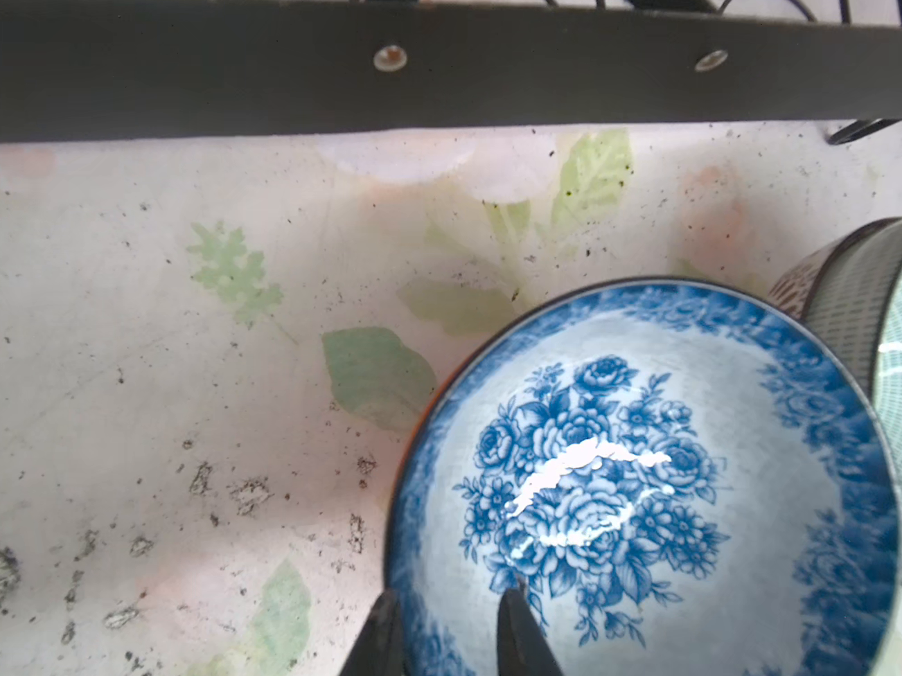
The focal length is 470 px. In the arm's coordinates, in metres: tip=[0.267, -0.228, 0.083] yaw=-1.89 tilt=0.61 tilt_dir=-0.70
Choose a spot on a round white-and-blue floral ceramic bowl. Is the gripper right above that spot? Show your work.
Round white-and-blue floral ceramic bowl: at (645, 464)
Spot straight below the gripper: (423, 582)
Error right in the picture ~ 0.072 m
Error up in the picture ~ 0.025 m
Picture right, in the arm's axes = (cos(yaw), sin(yaw)) = (cos(-1.89), sin(-1.89)) = (-0.314, -0.949)
Picture up, in the arm's axes = (-sin(yaw), cos(yaw)) = (0.949, -0.314)
Move = error right * picture right + error up * picture up = 0.072 * (-0.314, -0.949) + 0.025 * (0.949, -0.314) = (0.001, -0.076) m
Target = tip + move = (0.267, -0.228) + (0.001, -0.076) = (0.268, -0.304) m
Distance to move = sqrt(0.001**2 + (-0.076)**2) = 0.076 m
Lined up (within 0.02 m)? 0.076 >= 0.02, so no
